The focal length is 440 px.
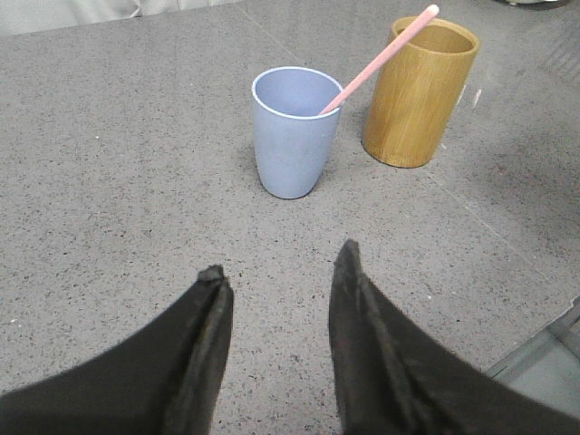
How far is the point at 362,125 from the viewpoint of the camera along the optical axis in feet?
1.727

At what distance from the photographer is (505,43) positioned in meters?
0.719

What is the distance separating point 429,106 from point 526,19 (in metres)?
0.531

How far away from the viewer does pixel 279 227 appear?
40.5 centimetres

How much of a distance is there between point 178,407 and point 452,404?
0.140ft

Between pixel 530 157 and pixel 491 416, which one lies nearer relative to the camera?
pixel 491 416

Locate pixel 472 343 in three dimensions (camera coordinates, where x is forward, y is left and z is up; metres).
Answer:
(0.342, -0.139, -0.112)

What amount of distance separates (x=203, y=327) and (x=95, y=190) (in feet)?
1.197

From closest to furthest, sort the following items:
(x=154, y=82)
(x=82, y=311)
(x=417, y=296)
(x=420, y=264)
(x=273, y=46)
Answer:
(x=82, y=311), (x=417, y=296), (x=420, y=264), (x=154, y=82), (x=273, y=46)

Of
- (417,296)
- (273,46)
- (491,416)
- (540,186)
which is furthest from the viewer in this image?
(273,46)

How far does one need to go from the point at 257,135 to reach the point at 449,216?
20.4 cm

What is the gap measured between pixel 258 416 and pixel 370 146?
0.296 metres

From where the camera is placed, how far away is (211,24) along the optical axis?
0.673 m

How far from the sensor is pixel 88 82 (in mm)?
537

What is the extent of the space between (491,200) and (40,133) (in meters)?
0.469

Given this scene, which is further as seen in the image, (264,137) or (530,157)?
(530,157)

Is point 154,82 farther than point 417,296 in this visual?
Yes

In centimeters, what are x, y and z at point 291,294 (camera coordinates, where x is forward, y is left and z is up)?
(35.7, 0.0, -7.8)

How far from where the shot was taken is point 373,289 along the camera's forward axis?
101 millimetres

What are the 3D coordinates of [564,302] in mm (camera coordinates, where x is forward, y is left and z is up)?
(377, -230, -88)

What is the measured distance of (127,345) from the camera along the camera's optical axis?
0.078m

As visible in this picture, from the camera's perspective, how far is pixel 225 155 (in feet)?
1.532

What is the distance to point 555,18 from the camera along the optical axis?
81.6 cm
